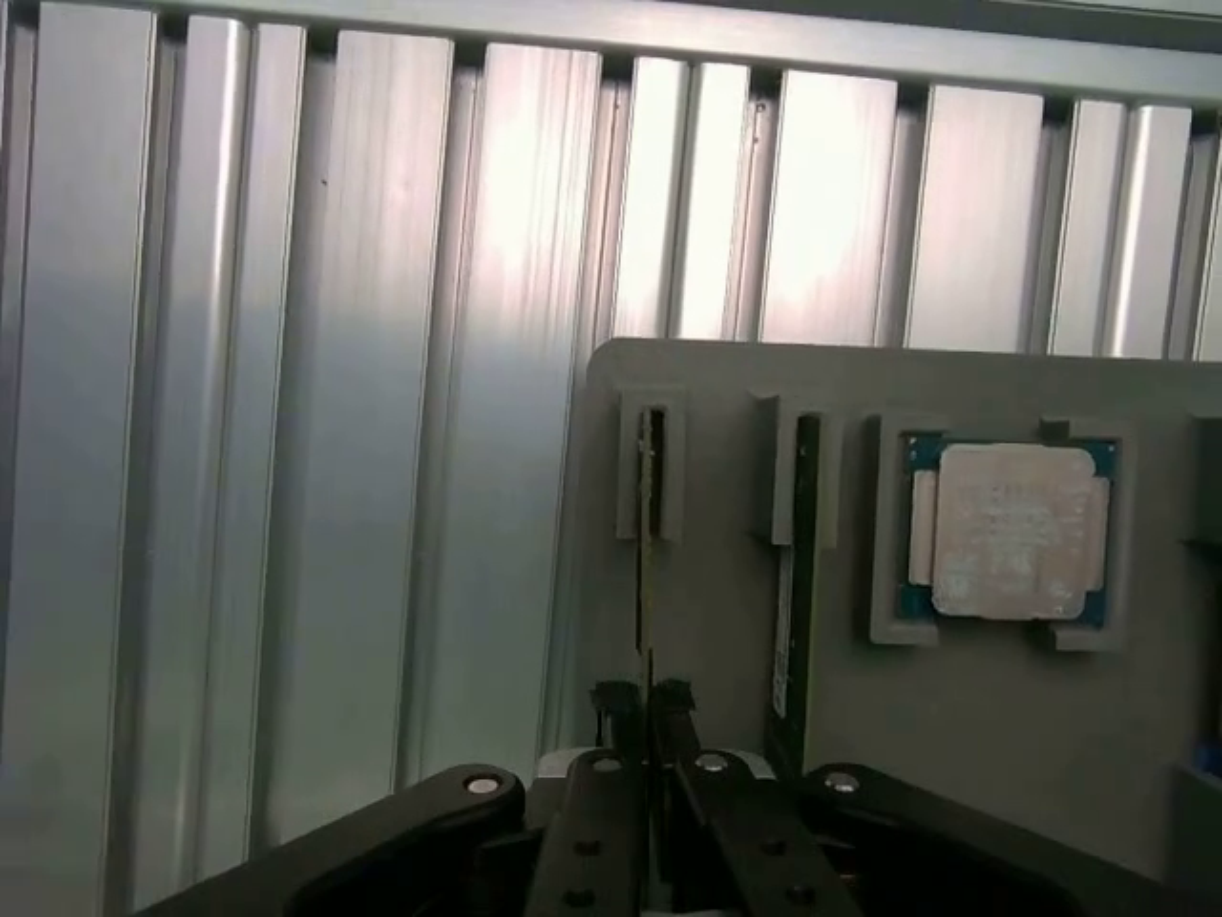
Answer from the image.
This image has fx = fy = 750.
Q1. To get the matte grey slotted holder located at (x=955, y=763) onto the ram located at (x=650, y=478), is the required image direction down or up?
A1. up

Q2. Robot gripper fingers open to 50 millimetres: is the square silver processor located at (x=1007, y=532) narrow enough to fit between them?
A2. yep

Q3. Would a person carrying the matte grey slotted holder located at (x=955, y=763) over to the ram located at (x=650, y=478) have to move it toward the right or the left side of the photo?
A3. left

